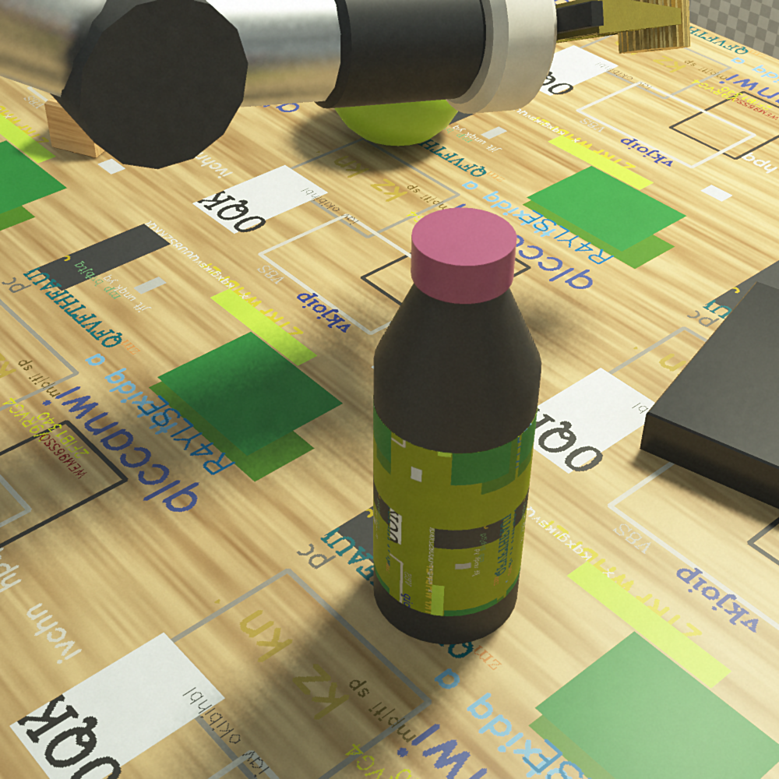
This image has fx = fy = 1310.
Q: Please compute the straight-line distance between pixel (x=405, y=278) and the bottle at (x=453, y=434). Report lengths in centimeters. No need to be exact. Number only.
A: 24
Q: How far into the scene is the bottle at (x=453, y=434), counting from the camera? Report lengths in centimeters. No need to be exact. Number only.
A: 39
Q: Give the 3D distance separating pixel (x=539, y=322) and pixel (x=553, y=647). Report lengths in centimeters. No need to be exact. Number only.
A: 19
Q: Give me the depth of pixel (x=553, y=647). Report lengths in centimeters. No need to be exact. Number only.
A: 45
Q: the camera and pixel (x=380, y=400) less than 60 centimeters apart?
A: Yep
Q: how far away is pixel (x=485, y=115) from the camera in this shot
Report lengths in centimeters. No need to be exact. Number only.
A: 74
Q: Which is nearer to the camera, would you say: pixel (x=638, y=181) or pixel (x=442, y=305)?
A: pixel (x=442, y=305)
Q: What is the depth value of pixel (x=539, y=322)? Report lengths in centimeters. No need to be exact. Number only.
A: 59
